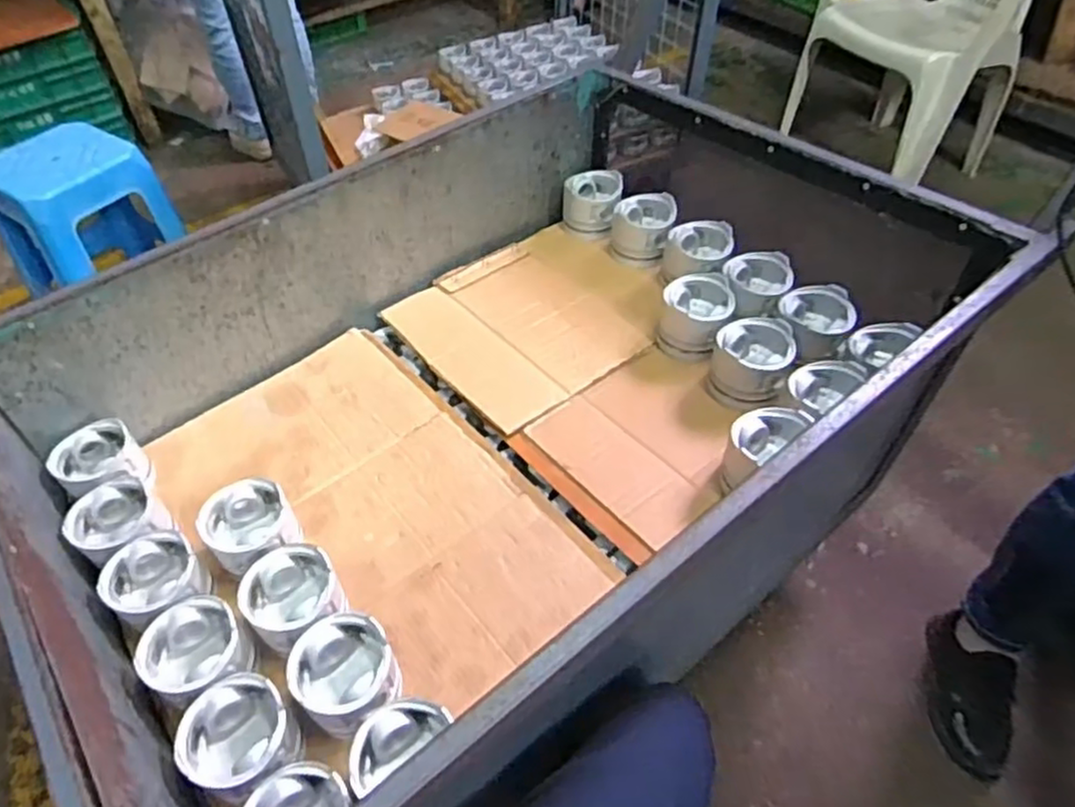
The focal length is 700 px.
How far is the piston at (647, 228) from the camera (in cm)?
125.1
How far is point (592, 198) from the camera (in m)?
1.279
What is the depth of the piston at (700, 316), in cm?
108.5
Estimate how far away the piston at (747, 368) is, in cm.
101.1
